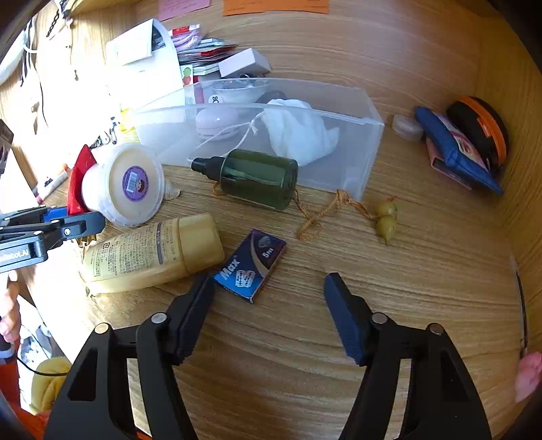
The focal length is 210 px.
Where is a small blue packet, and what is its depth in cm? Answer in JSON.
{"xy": [243, 274], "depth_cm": 11.9}
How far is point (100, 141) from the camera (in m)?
0.298
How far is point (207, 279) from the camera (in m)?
0.103
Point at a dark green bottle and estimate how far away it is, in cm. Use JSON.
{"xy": [258, 177], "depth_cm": 14.5}
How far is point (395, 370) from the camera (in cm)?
4.4
